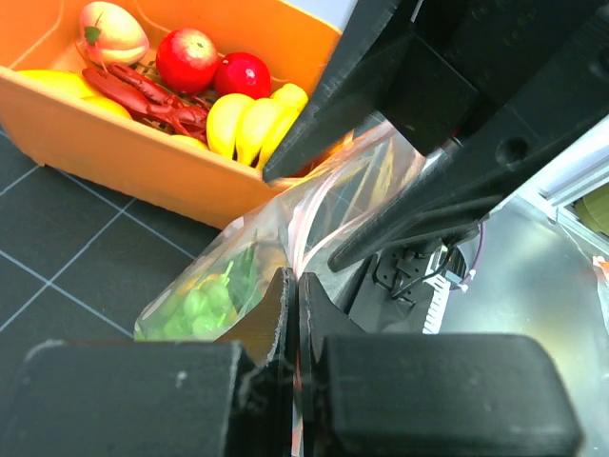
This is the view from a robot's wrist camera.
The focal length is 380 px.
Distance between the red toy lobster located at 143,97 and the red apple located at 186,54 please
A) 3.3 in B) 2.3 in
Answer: A)
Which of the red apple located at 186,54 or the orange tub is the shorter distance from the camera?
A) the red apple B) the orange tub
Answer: B)
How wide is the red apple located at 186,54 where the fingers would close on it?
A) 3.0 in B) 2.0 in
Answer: A)
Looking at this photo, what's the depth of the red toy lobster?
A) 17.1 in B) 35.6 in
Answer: A)
